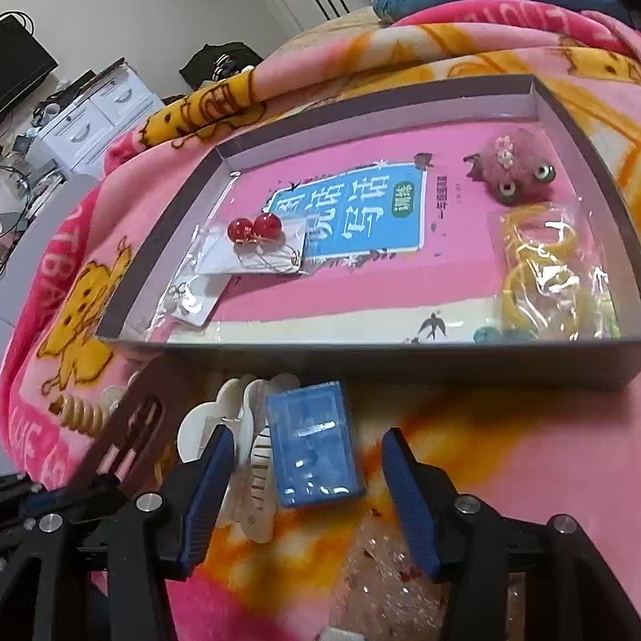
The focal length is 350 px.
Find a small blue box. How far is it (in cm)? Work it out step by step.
Pixel: (307, 420)
Endpoints: (303, 387), (323, 501)
Apparent size = sqrt((323 - 303)**2 + (501 - 387)**2) = 116 px
Real size ~ 4.2 cm
Distance from the camera = focal length * real size / apparent size = 350 * 4.2 / 116 = 12.7 cm
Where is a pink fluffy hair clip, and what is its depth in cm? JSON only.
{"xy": [513, 163], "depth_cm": 13.7}
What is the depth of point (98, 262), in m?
0.393
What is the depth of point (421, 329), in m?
0.146
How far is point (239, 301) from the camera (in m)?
0.212
